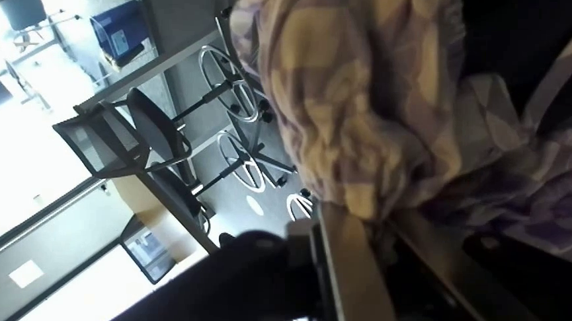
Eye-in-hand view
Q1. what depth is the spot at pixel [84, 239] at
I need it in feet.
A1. 13.8

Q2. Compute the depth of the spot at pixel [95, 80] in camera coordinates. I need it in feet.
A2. 12.9

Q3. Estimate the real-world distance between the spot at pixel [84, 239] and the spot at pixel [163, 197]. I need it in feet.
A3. 7.7

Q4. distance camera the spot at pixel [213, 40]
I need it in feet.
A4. 8.6

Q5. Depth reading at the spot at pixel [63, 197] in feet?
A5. 12.6

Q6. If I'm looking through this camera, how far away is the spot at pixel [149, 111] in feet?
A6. 7.4

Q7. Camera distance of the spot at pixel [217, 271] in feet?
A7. 0.3

